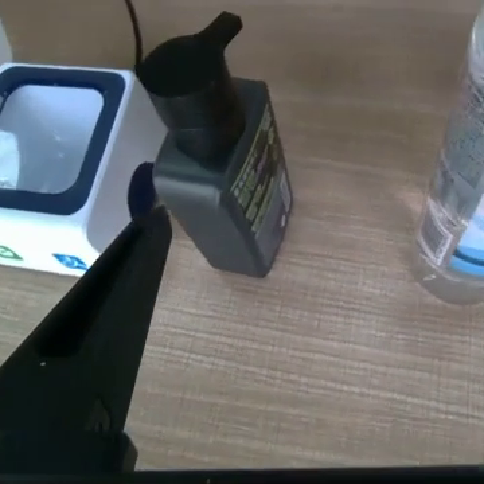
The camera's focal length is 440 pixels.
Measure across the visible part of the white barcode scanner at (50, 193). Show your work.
Real size ≈ 12.9 cm
Opposite edges: (18, 266), (105, 70)
Size in pixels = √((105 − 18)² + (266 − 70)²) = 214 px
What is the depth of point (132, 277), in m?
0.092
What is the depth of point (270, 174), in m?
0.218
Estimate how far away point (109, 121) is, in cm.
24.1
